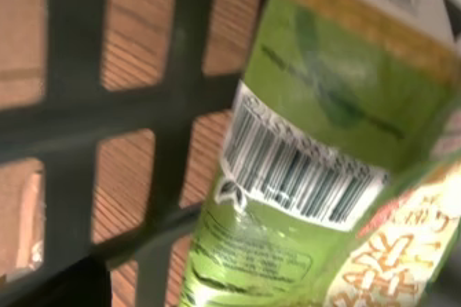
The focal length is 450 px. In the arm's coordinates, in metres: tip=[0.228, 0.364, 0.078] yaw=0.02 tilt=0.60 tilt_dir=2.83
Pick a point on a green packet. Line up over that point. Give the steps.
Green packet: pixel (376, 102)
Spot straight below the gripper: (293, 274)
Error right in the picture ~ 0.018 m
Error up in the picture ~ 0.042 m
Picture right, in the arm's axes = (cos(yaw), sin(yaw)) = (cos(0.02), sin(0.02)) = (1.000, 0.020)
Picture up, in the arm's axes = (-sin(yaw), cos(yaw)) = (-0.020, 1.000)
Move = error right * picture right + error up * picture up = 0.018 * (1.000, 0.020) + 0.042 * (-0.020, 1.000) = (0.017, 0.042) m
Goal = tip + move = (0.228, 0.364) + (0.017, 0.042) = (0.245, 0.406) m
Length of the move = sqrt(0.017**2 + 0.042**2) = 0.045 m
Lined up before moving (within 0.02 m)? 0.045 >= 0.02, so no
